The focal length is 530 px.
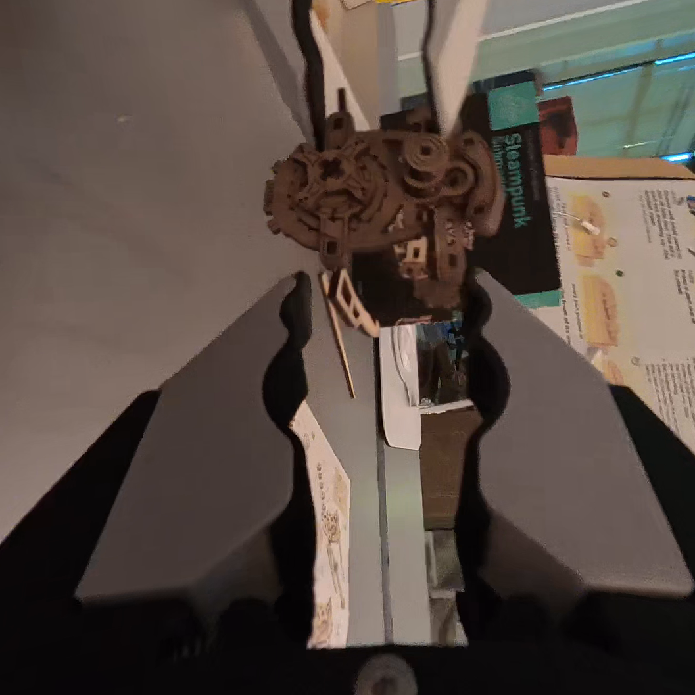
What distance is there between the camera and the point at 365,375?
1.529ft

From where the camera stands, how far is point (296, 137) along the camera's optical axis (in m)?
0.37

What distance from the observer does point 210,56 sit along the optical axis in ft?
0.89

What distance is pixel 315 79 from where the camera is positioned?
152mm

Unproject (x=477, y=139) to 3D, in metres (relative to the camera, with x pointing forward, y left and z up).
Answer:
(0.157, -0.041, 0.065)

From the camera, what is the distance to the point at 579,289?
480 mm

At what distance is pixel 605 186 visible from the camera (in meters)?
0.51

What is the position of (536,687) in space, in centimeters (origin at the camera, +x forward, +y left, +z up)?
(5.1, -1.8, -3.2)

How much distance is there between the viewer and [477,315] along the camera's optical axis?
0.11m

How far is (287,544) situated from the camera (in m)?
0.07

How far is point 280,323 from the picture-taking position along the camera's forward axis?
0.367 ft
